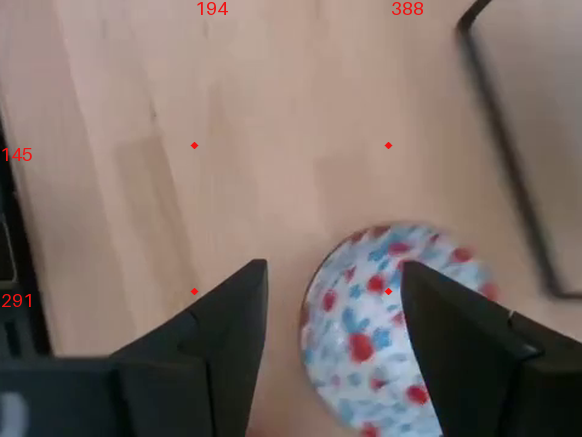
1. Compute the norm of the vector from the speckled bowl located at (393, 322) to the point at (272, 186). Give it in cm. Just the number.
12.5
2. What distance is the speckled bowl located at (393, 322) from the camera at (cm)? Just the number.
26.4
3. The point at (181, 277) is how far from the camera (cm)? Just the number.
26.2
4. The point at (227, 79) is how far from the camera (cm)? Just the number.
28.3
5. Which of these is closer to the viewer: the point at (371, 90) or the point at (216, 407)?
point at (216, 407)
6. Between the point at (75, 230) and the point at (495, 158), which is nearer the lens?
point at (75, 230)
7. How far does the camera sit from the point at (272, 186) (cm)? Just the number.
27.7
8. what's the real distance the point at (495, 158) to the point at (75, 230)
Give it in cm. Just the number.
30.8
